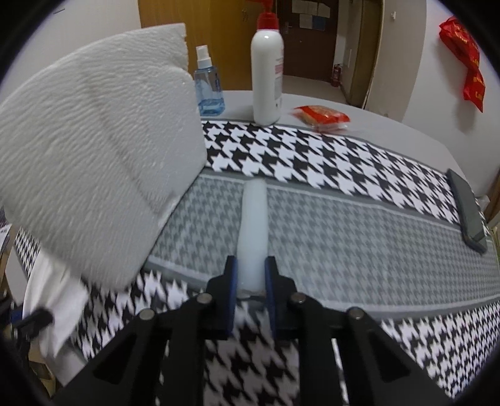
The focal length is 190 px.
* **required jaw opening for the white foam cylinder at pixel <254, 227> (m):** 0.022
